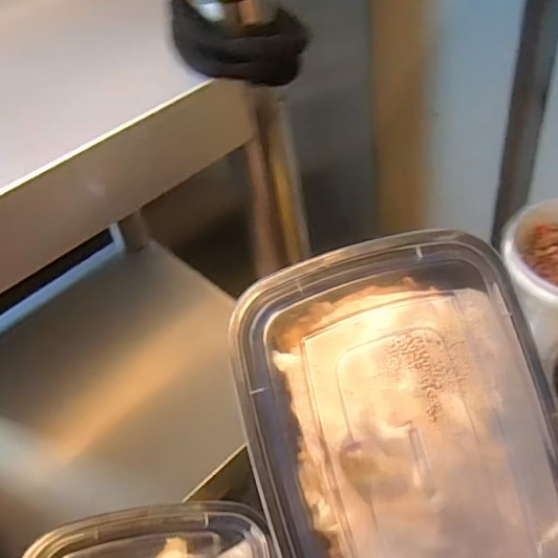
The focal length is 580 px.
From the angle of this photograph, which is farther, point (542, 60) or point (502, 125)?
point (502, 125)

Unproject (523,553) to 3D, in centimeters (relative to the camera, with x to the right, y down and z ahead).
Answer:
(11.4, 12.8, 25.5)

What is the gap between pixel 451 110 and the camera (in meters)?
0.852

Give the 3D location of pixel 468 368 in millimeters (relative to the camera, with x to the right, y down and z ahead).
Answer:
(88, 42, 261)

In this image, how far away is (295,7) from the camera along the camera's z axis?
81.1 centimetres

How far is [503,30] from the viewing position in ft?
2.307

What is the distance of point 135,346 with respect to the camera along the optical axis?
658mm

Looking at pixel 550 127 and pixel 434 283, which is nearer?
pixel 434 283

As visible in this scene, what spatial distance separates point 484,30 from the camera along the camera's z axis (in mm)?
727

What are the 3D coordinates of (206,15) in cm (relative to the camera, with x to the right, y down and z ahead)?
(-3.0, -11.4, 26.7)

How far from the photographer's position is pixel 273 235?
364 mm

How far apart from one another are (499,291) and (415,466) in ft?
0.306

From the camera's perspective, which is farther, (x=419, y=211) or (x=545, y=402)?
(x=419, y=211)

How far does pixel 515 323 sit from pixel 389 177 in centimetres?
77.1

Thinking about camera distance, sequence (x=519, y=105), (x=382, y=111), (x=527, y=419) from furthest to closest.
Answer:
(x=382, y=111) > (x=519, y=105) > (x=527, y=419)

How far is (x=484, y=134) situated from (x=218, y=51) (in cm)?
65.5

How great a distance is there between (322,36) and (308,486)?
70.7 cm

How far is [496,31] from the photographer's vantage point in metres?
0.713

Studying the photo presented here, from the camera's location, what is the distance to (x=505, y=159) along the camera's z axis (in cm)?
82.5

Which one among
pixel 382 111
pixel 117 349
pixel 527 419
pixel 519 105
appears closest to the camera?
pixel 527 419

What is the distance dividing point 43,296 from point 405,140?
24.16 inches

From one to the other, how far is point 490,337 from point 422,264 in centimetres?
4.7

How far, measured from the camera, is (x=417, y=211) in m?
1.014
